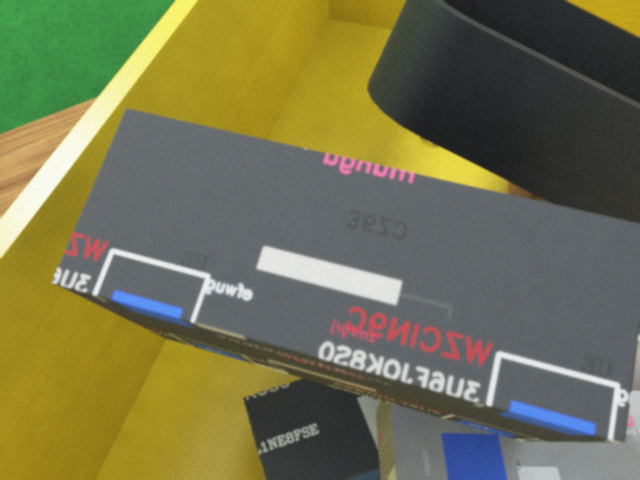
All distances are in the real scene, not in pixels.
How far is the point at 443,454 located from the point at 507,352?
103 mm

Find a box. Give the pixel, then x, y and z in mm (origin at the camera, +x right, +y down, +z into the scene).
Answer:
(366,278), at (13, 11, 172)

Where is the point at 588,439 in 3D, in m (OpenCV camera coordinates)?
(0.076, 0.056, 0.170)

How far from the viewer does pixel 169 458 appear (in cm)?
33.8

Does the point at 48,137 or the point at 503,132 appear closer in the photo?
the point at 503,132

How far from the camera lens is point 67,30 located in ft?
2.641

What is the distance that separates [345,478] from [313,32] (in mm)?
412

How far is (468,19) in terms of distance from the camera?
0.826ft

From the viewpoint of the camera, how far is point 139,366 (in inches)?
13.89

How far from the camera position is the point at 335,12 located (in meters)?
0.591

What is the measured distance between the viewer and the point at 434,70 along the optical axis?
0.861 feet

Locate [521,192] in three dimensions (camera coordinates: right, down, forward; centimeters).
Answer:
(14.7, -3.5, 43.8)

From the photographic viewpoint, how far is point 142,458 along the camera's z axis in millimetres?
338

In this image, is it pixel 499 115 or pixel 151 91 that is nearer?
pixel 499 115

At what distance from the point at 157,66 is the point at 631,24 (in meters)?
0.425

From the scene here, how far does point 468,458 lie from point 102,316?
0.184 metres

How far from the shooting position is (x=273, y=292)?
0.173 m

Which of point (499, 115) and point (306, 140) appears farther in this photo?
point (306, 140)
